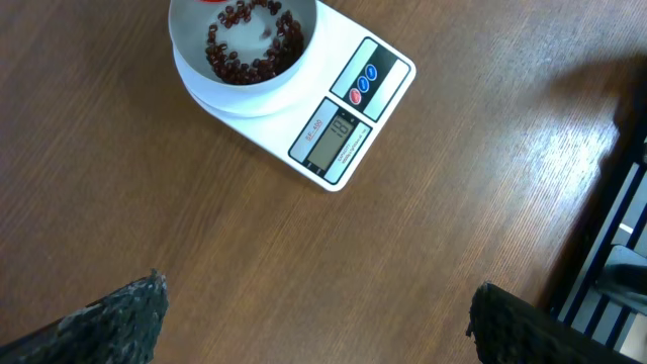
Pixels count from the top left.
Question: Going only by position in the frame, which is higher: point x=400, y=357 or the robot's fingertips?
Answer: the robot's fingertips

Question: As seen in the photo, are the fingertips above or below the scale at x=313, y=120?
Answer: below

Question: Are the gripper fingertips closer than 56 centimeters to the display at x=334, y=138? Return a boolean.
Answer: true

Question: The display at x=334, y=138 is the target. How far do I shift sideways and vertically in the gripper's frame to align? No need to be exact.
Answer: right by 1 centimeter, then down by 3 centimeters

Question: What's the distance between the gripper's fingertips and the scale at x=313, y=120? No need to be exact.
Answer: 24 centimeters

